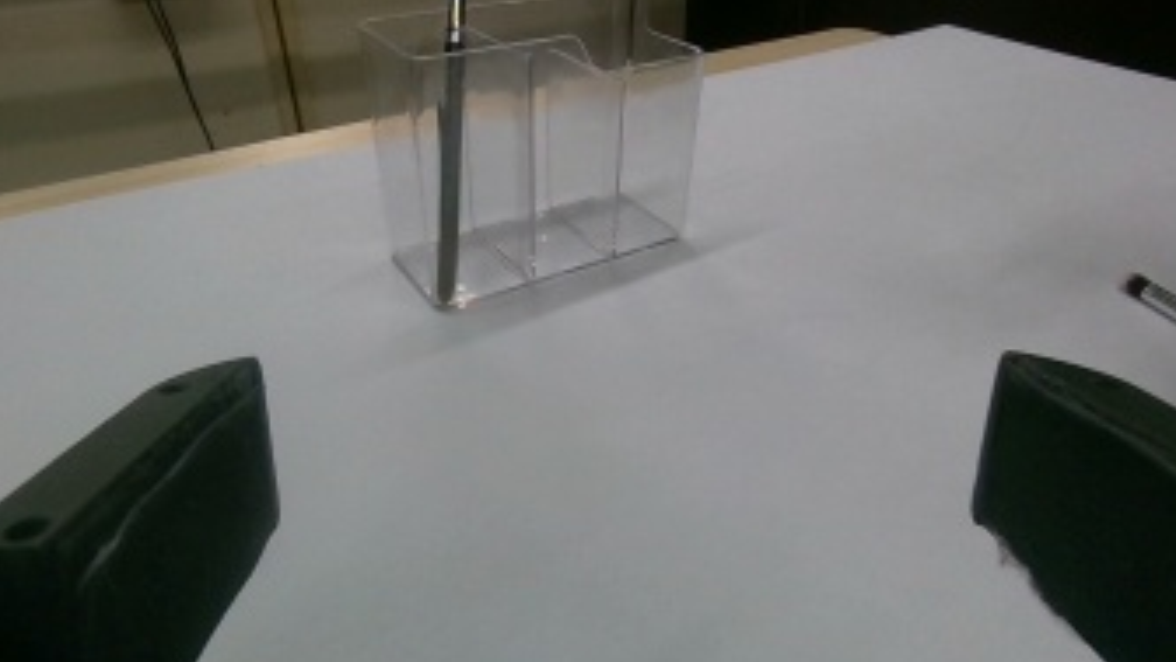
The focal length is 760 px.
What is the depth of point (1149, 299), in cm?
31.0
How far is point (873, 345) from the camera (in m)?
0.29
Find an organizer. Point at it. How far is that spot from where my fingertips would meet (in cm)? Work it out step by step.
Where the fingertips would meet: at (615, 386), depth ~ 11.4 cm
Organizer: at (572, 85), depth ~ 28.0 cm
Forward = object depth - fingertip depth = 28.0 - 11.4 = 16.6 cm
Right of the fingertips ~ -0.2 cm
Down from the fingertips ~ -10.0 cm
Distance = sqrt(forward**2 + right**2 + down**2) = sqrt(16.6**2 + (-0.2)**2 + (-10.0)**2) = 19.4 cm
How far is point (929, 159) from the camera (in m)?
0.43
